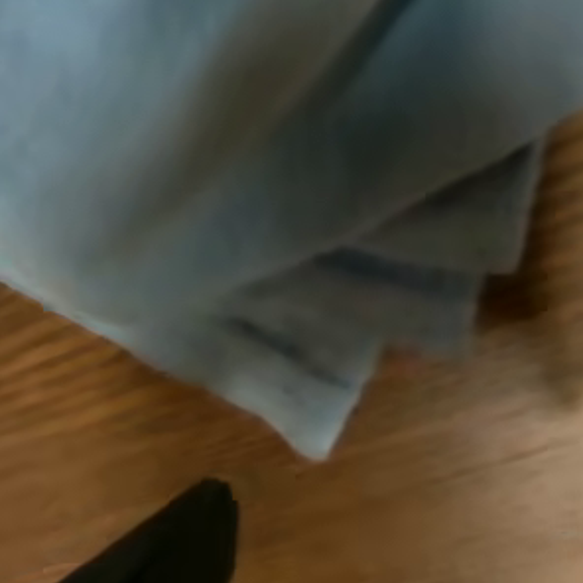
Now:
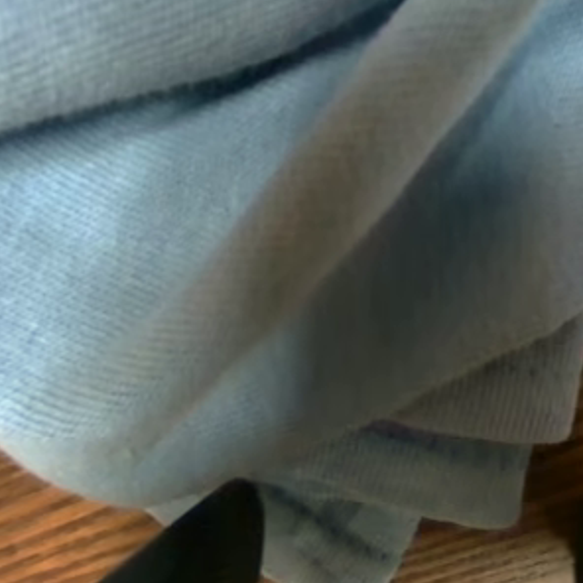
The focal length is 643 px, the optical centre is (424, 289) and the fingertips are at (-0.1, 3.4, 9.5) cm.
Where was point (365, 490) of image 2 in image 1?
[330, 319]
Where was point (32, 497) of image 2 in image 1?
[11, 337]
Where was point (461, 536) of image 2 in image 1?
[417, 368]
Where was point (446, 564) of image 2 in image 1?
[402, 395]
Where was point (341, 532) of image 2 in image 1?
[308, 364]
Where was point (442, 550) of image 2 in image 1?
[400, 382]
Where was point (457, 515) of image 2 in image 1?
[415, 346]
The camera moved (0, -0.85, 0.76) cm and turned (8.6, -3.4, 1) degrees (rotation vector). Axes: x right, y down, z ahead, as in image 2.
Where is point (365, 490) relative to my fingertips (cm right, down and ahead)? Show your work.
In image 1: (330, 319)
Lens distortion: small
With the camera's turn undone = (330, 319) rotated by (-8.6, 3.4, -1) degrees = (369, 418)
Disparity in y = 418 - 490 = -72 px
Pixels from centre = 418 - 289 = 129 px
Depth = (focal length * move down - pixels from centre * move ahead) / disparity = (643 * (-0.85) - 129 * 0.76) / (-72) = (-546.55 - 98.04) / (-72) = -644.59 / (-72) = 9.0 cm
Right of the camera = (x - centre x) * depth / focal length = (365 - 424) * 9.0 / 643 = -0.8 cm
Down from the camera = (y - centre y) * depth / focal length = (490 - 289) * 9.0 / 643 = 2.8 cm
From the fingertips = (right, down, depth) - fingertips = (-0.8, 2.8, 9.0) - (-0.1, 3.4, 9.5) = (-0.7, -0.6, -0.5) cm
Is that point where the fingertips would close? yes
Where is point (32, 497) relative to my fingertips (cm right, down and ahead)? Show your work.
In image 1: (11, 337)
Lens distortion: small
With the camera's turn undone = (11, 337) rotated by (-8.6, 3.4, -1) degrees = (56, 439)
Disparity in y = 439 - 497 = -58 px
Pixels from centre = 439 - 289 = 150 px
Depth = (focal length * move down - pixels from centre * move ahead) / disparity = (643 * (-0.85) - 150 * 0.76) / (-58) = (-546.55 - 114) / (-58) = -660.55 / (-58) = 11.4 cm
Right of the camera: about -7.1 cm
Down from the camera: about 3.7 cm
From the fingertips = (right, down, depth) - fingertips = (-7.1, 3.7, 11.4) - (-0.1, 3.4, 9.5) = (-7.0, 0.3, 1.9) cm
Is that point where the fingertips would close? no
